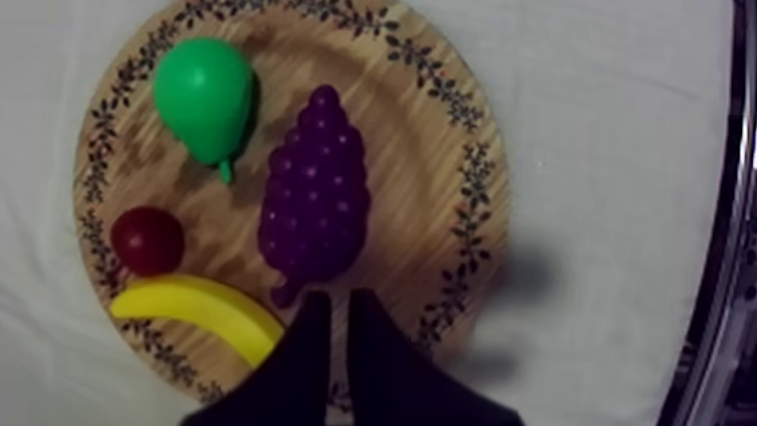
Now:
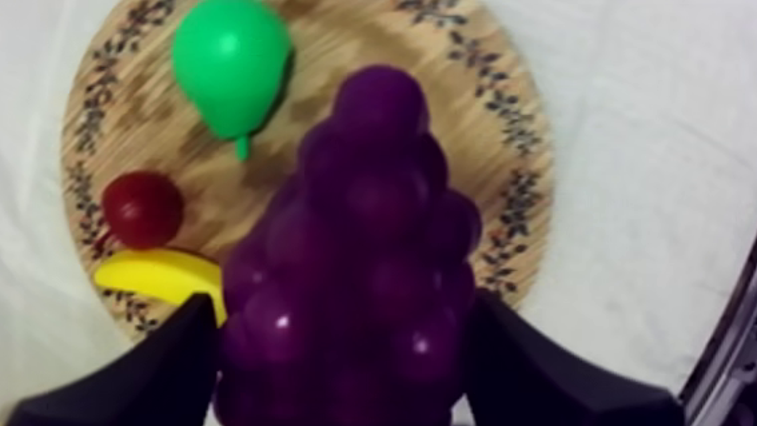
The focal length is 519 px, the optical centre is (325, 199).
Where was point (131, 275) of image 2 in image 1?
[146, 301]
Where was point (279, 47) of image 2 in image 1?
[242, 74]
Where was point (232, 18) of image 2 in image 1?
[198, 55]
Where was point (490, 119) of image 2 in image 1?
[435, 104]
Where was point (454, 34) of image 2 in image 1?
[390, 37]
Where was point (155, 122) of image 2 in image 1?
[151, 164]
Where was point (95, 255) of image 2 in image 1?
[112, 294]
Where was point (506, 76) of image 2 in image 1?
[441, 64]
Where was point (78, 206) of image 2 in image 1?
[92, 251]
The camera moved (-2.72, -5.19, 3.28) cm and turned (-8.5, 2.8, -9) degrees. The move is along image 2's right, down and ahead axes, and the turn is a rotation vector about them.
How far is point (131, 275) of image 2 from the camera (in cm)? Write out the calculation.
Match in image 1: (146, 301)
Lens distortion: too large to triangulate
Depth ≈ 31.3 cm
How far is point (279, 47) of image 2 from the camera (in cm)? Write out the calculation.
Match in image 1: (242, 74)
Lens distortion: small
With the camera's turn undone = (242, 74) rotated by (8.5, -2.8, 9) degrees = (239, -27)
Disparity in y = -27 - 47 = -74 px
Pixels from centre = -27 - 199 = -226 px
Depth = (focal length × move down - pixels from centre × move ahead) / disparity = (519 × (-5.19) - (-226) × 3.28) / (-74) = (-2693.61 - (-741.28)) / (-74) = -1952.33 / (-74) = 26.4 cm
